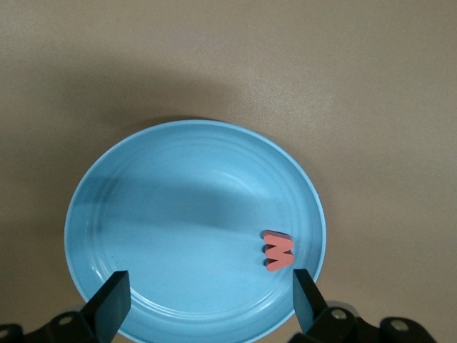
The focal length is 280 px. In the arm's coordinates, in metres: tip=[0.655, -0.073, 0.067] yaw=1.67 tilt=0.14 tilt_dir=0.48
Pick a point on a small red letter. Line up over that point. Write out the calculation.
Small red letter: at (277, 251)
Where the gripper would land: (211, 224)
Offset right in the picture ≈ 0.054 m
Offset up in the picture ≈ -0.021 m
Picture right, in the arm's axes = (cos(yaw), sin(yaw)) = (cos(1.67), sin(1.67)) = (-0.099, 0.995)
Picture up, in the arm's axes = (-sin(yaw), cos(yaw)) = (-0.995, -0.099)
Move = offset right × picture right + offset up × picture up = 0.054 × (-0.099, 0.995) + (-0.021) × (-0.995, -0.099) = (0.016, 0.056) m
Target = tip + move = (0.655, -0.073) + (0.016, 0.056) = (0.671, -0.017) m
Length of the move = √(0.016² + 0.056²) = 0.058 m
Already lined up (within 0.02 m)? 0.058 ≥ 0.02, so no
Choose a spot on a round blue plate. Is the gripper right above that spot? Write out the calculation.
Round blue plate: at (178, 214)
Where the gripper would land: (211, 224)
Offset right in the picture ≈ -0.027 m
Offset up in the picture ≈ 0.011 m
Picture right, in the arm's axes = (cos(yaw), sin(yaw)) = (cos(1.67), sin(1.67)) = (-0.099, 0.995)
Picture up, in the arm's axes = (-sin(yaw), cos(yaw)) = (-0.995, -0.099)
Move = offset right × picture right + offset up × picture up = -0.027 × (-0.099, 0.995) + 0.011 × (-0.995, -0.099) = (-0.008, -0.028) m
Target = tip + move = (0.655, -0.073) + (-0.008, -0.028) = (0.647, -0.101) m
Length of the move = √((-0.008)² + (-0.028)²) = 0.029 m
Lined up (within 0.02 m)? 0.029 ≥ 0.02, so no
